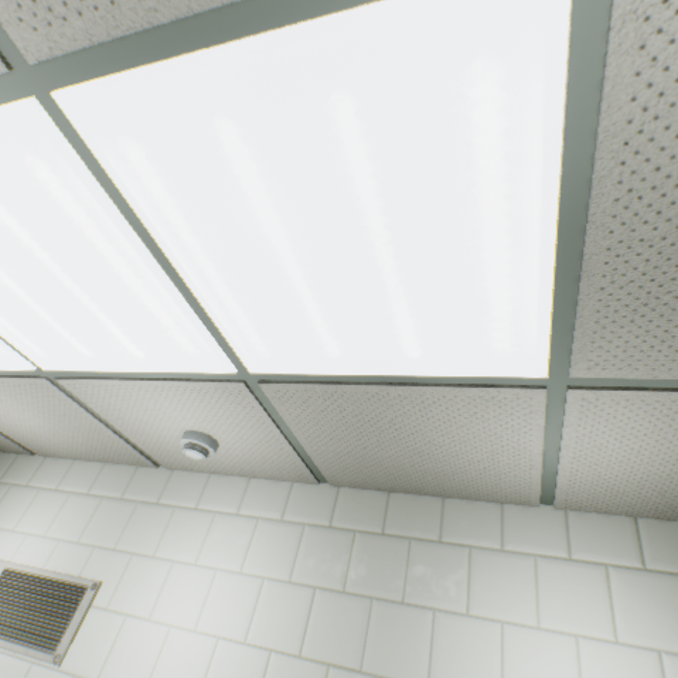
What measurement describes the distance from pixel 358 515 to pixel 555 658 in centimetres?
90

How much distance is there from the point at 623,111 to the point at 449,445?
1219 mm

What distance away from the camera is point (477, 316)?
112 cm

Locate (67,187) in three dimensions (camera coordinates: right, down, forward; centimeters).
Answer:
(-65, -37, 110)

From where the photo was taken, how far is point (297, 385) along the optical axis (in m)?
1.57

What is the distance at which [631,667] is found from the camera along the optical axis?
1495 mm

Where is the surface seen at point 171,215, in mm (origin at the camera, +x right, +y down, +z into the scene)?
(-399, -297, 1095)

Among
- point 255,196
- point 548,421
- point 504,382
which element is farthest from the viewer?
point 548,421

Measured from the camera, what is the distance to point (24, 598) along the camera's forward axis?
2324mm

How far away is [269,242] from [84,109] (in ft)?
1.48

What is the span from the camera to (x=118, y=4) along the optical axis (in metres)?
0.75

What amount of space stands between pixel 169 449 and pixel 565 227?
2.12 metres

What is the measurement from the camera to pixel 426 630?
1736mm

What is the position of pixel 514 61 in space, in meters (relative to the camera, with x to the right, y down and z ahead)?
(0.27, -0.43, 0.68)

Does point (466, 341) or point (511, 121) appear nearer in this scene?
point (511, 121)

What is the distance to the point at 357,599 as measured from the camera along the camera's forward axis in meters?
1.88

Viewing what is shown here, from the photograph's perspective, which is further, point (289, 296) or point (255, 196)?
point (289, 296)

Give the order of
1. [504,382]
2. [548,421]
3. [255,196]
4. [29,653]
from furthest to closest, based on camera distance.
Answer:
[29,653] > [548,421] > [504,382] > [255,196]

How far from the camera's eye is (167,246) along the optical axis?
118 cm

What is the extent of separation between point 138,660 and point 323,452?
3.88 feet

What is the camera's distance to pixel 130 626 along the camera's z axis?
6.85 ft

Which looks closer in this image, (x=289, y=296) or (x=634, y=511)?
(x=289, y=296)

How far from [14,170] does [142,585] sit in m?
1.92
